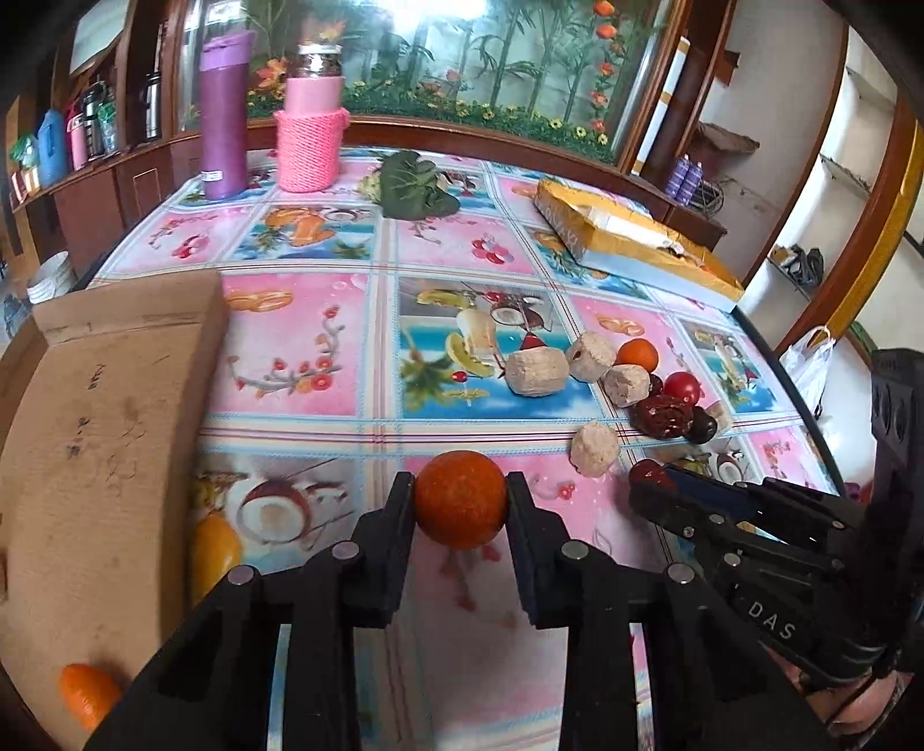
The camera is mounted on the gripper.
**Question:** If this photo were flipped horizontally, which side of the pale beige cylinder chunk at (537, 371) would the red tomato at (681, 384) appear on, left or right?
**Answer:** left

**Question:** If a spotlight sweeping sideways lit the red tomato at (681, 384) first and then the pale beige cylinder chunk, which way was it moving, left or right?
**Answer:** left

